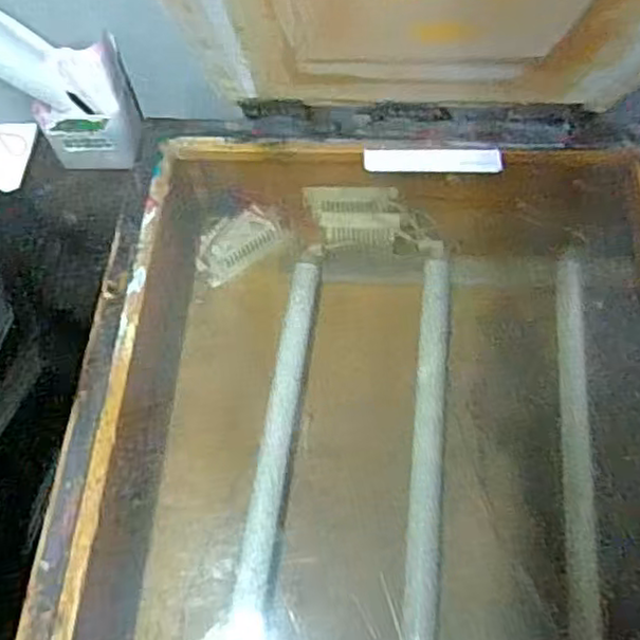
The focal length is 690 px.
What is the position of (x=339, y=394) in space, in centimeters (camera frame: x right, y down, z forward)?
(1.9, 6.4, 65.4)

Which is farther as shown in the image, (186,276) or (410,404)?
(186,276)

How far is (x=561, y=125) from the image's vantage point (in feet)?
2.05

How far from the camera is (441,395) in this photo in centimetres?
62.4

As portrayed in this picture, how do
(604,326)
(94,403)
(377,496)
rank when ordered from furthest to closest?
(604,326) > (377,496) > (94,403)

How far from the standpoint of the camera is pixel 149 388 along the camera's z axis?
66.6 cm

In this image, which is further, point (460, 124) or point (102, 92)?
point (102, 92)

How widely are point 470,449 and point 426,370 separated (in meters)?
0.08

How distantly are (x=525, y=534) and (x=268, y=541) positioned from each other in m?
0.21

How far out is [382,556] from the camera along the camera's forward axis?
57.9 cm

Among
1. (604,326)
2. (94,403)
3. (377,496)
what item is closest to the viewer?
(94,403)

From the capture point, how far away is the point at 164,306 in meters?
0.69

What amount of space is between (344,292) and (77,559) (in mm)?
324

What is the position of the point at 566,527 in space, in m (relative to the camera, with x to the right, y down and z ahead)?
(0.197, 0.160, 0.576)

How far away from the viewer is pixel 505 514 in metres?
0.60

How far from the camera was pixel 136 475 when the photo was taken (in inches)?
25.02

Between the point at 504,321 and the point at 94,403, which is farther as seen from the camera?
the point at 504,321

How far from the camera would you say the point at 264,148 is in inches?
25.04

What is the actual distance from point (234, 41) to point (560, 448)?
423 mm

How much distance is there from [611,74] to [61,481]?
50.6cm

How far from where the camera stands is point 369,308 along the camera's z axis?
678 mm

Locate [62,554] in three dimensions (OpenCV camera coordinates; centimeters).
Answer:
(-17.0, 15.1, 50.0)

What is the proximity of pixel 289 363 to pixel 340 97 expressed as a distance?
0.797 ft
